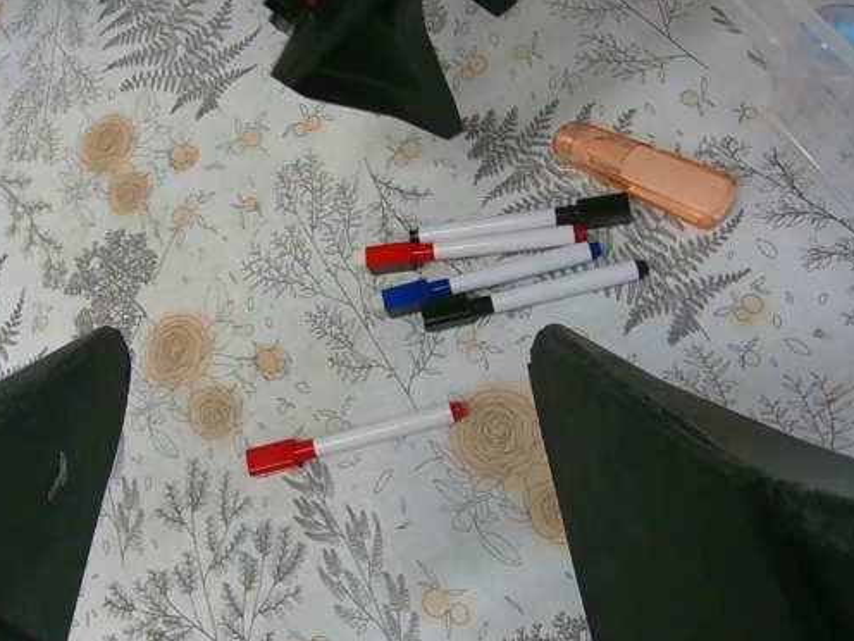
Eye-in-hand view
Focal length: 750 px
### If this photo were flipped top to bottom, would the red-capped white marker at (286, 454) appear to the left or right of the orange highlighter at (677, 183)?
A. right B. left
B.

### If this image were rotated 180 degrees, which side of the gripper would the orange highlighter at (677, 183) be on, left or right?
A. left B. right
A.

### With scissors working down from the picture's top, which of the red-capped white marker at (286, 454) or the orange highlighter at (677, 183) do they reach first?
A. the red-capped white marker B. the orange highlighter
B.

